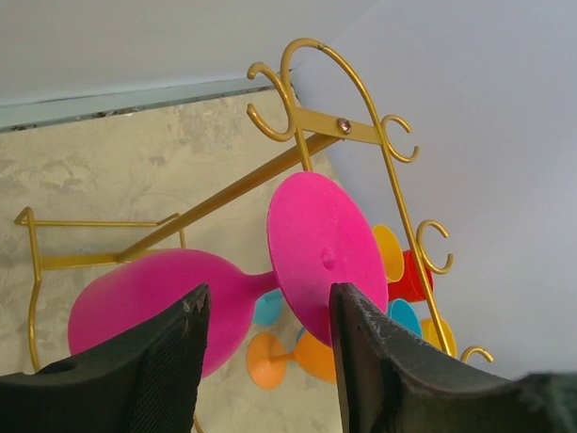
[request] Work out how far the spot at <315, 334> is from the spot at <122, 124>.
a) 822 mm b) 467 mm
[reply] b
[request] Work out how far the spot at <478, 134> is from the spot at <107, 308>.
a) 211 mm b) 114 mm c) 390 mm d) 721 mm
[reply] d
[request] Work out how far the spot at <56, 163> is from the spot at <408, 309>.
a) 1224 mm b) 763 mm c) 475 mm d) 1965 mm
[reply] c
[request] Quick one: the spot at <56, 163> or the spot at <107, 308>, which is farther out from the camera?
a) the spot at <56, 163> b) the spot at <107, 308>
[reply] a
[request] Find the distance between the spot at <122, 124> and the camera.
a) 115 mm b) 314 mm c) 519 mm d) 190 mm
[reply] c
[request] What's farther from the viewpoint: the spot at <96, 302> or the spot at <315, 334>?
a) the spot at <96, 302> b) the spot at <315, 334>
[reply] a
